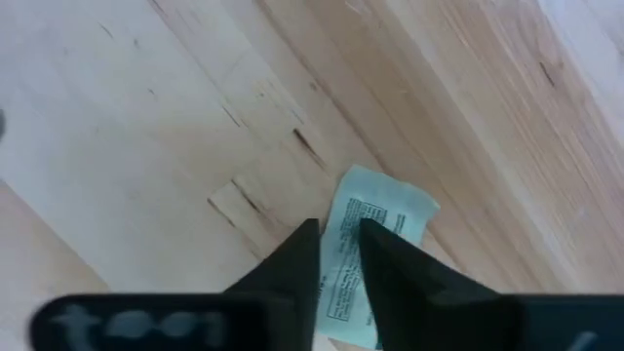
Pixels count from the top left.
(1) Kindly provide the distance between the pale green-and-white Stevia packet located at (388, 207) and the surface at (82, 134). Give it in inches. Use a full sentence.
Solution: As the crow flies, the pale green-and-white Stevia packet located at (388, 207) to the surface at (82, 134) is 3.6 inches.
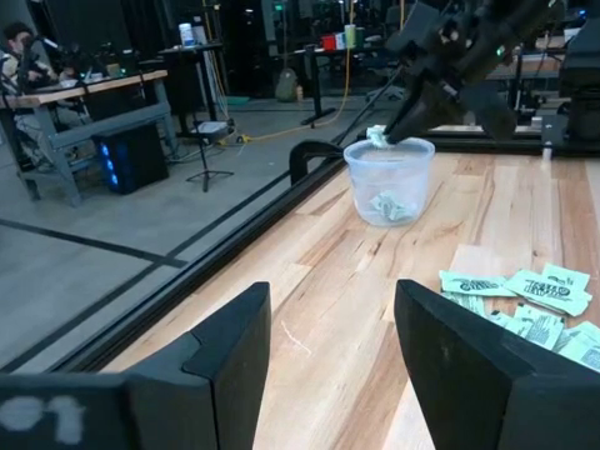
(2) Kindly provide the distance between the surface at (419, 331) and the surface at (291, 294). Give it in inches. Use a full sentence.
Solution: As the crow flies, the surface at (419, 331) to the surface at (291, 294) is 11.8 inches.
